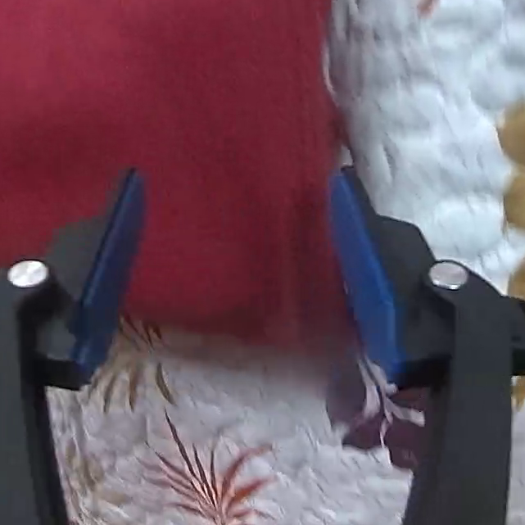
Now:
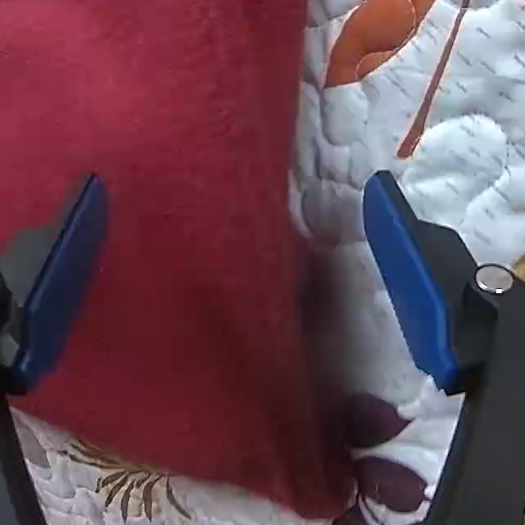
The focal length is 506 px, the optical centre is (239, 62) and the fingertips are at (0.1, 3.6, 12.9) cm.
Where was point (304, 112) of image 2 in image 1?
out of view
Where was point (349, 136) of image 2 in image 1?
out of view
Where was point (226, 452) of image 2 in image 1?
[237, 303]
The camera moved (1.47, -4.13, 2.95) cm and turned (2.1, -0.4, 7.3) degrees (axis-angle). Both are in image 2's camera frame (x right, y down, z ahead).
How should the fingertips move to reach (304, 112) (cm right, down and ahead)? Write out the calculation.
Same point in image 1: out of view, so can't triangulate
Depth by eye ≈ 14.8 cm
Right of the camera = (x − centre x) × depth ÷ focal length = (304 − 239) × 14.8 ÷ 506 = 1.9 cm
Down from the camera = (y − centre y) × depth ÷ focal length = (112 − 62) × 14.8 ÷ 506 = 1.5 cm
From the fingertips = (right, down, depth) − fingertips = (1.9, 1.5, 14.8) − (0.1, 3.6, 12.9) = (1.8, -2.1, 1.9) cm
Would the fingertips close on that exact spot? no
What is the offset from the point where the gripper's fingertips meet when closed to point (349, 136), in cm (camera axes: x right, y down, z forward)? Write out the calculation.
Same point in image 1: out of view, so can't triangulate
Depth by eye ≈ 13.7 cm
Right of the camera ≈ 3.1 cm
Down from the camera ≈ 2.1 cm
From the fingertips = (right, down, depth) − fingertips = (3.1, 2.1, 13.7) − (0.1, 3.6, 12.9) = (3.0, -1.5, 0.8) cm
Would the fingertips close on that exact spot? maybe
